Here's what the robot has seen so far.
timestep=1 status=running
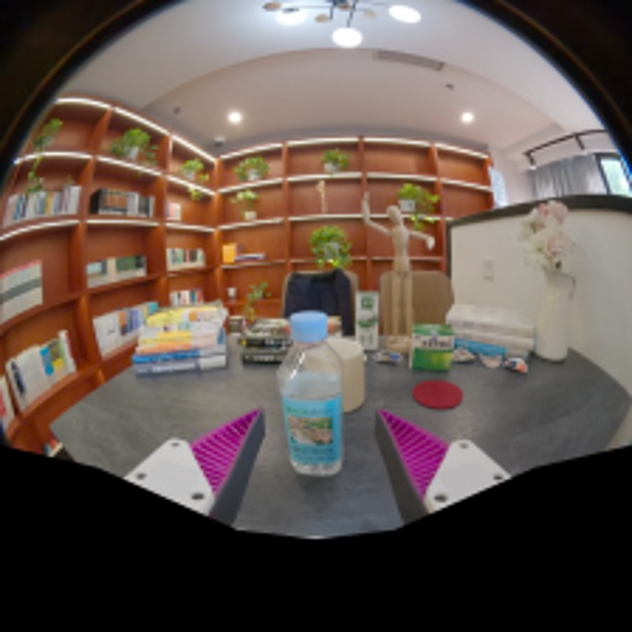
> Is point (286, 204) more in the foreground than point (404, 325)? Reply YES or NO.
NO
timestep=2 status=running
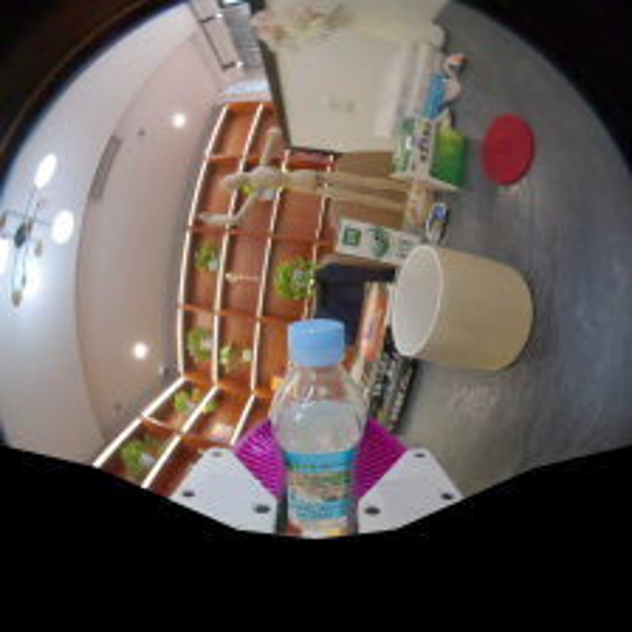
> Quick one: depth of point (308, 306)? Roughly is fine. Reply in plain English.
Point (308, 306) sits about 2.4 meters away.
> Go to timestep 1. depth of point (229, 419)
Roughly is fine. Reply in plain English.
Its depth is about 0.3 meters.
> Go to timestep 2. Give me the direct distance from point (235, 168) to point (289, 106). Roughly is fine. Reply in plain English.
About 1.8 meters apart.
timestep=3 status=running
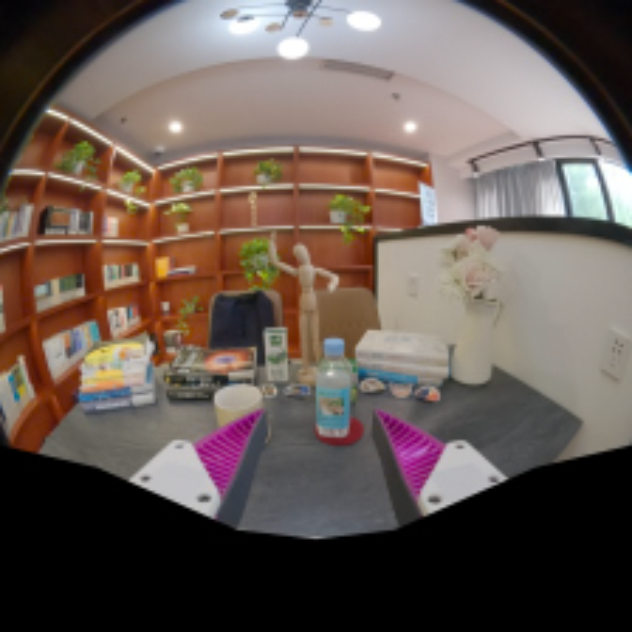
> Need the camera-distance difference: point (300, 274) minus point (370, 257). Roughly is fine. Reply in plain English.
Roughly -2.0 meters.
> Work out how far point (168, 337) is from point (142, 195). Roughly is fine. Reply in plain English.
Looks like 1.7 meters.
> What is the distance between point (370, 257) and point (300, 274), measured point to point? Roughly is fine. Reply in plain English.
That's roughly 2.1 meters.
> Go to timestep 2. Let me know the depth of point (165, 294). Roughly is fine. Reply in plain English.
Maybe 2.3 meters.
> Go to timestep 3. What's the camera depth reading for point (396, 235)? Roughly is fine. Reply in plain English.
1.2 meters from the camera.
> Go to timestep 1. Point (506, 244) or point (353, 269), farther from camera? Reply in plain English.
Probably point (353, 269).
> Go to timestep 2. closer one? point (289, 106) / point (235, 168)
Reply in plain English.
Point (289, 106) sits closer.
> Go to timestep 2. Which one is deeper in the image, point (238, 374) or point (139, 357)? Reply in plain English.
Point (238, 374) is deeper.
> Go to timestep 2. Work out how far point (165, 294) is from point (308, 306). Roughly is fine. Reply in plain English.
Somewhere around 1.6 meters.
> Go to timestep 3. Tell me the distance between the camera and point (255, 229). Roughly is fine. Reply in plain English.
2.3 meters, roughly.
